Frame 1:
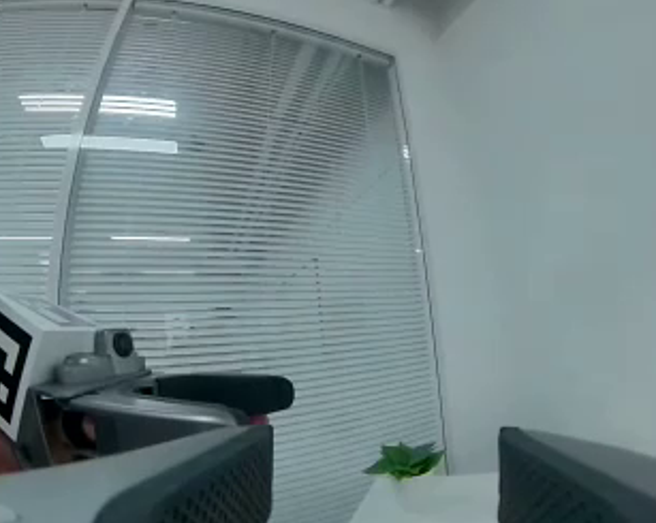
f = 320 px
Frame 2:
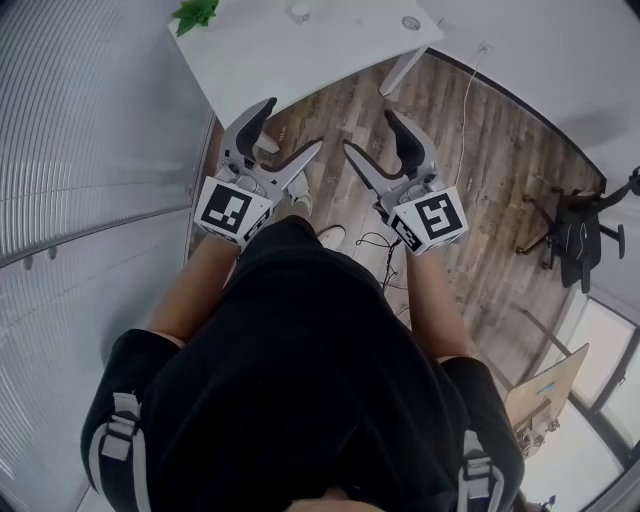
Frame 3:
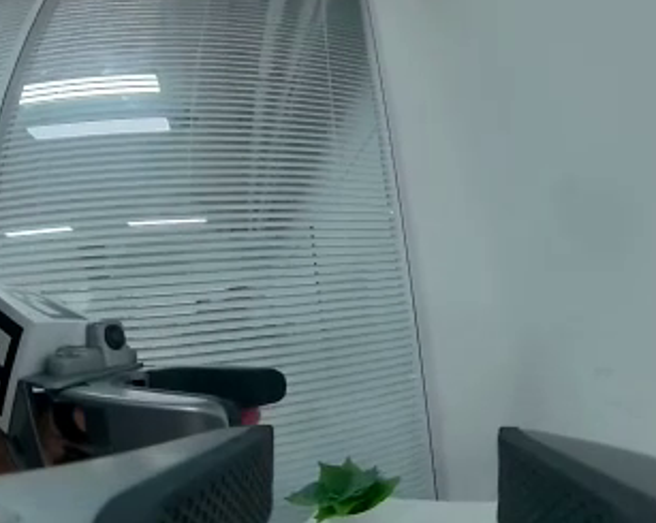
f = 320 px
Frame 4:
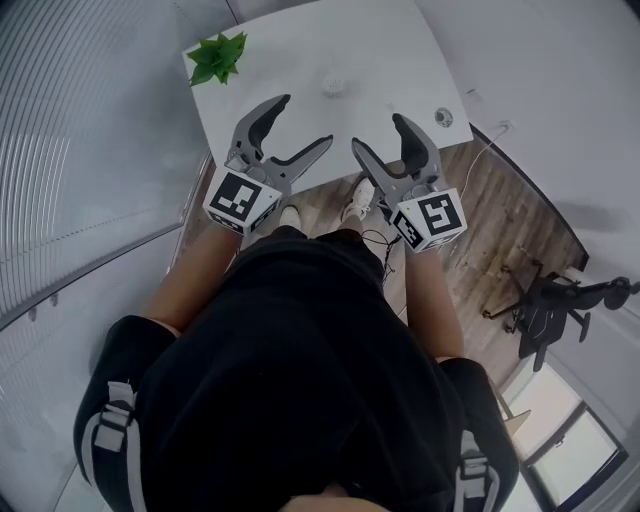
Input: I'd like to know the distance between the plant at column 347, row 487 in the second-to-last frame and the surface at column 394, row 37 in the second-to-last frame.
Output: 132.3 centimetres
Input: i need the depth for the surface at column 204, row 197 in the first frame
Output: 91.4 centimetres
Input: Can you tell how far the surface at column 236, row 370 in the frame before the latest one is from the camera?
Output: 22.5 centimetres
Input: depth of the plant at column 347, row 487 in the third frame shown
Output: 48.7 centimetres
